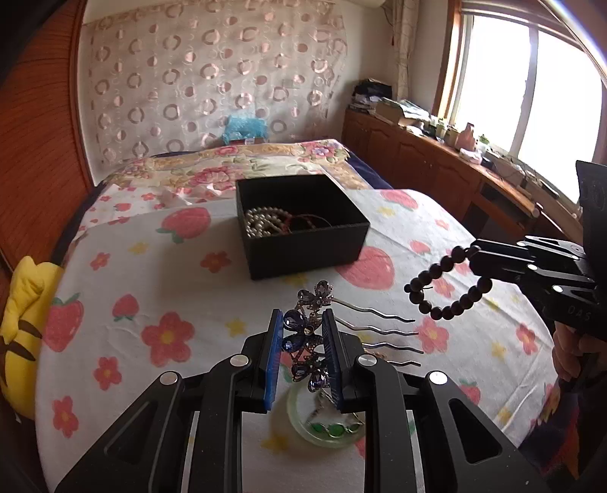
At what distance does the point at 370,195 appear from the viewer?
410 mm

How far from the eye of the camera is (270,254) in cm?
21.8

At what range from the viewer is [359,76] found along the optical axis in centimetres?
171.1

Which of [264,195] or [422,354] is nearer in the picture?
[422,354]

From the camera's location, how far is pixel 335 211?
0.977ft

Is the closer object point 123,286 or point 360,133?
point 123,286

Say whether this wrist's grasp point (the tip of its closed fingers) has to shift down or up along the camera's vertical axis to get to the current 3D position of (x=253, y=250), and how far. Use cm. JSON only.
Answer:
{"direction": "up", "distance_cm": 4.1}

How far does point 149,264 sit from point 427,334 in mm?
320

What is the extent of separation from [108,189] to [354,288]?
44.15 inches

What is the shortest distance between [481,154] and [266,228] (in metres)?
1.613

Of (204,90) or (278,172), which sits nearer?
(278,172)

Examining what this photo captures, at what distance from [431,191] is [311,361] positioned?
157.2 centimetres

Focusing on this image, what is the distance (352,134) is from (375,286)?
2149mm

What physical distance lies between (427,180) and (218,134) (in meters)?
1.717

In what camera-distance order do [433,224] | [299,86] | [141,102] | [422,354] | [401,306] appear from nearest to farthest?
1. [422,354]
2. [401,306]
3. [433,224]
4. [141,102]
5. [299,86]

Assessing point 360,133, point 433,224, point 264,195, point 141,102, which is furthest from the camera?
point 360,133

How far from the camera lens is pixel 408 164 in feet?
4.823

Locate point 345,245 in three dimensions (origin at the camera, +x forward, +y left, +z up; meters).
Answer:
(0.246, -0.045, 0.013)

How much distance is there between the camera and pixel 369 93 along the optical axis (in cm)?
165.8

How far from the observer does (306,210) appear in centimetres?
32.6

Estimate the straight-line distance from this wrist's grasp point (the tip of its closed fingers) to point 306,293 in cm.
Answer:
1.5

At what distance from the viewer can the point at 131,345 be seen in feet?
0.531

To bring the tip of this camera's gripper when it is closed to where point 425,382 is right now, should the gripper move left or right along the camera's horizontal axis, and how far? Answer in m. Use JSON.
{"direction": "right", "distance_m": 0.044}

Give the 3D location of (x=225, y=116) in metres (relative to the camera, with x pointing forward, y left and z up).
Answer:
(1.653, 0.668, 1.215)

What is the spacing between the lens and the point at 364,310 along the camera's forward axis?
22.6 cm

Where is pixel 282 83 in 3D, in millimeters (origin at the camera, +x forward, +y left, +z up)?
(1596, 178, 1499)

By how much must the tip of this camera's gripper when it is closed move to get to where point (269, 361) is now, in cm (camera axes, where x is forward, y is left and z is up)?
(-5.1, 1.2, -0.4)
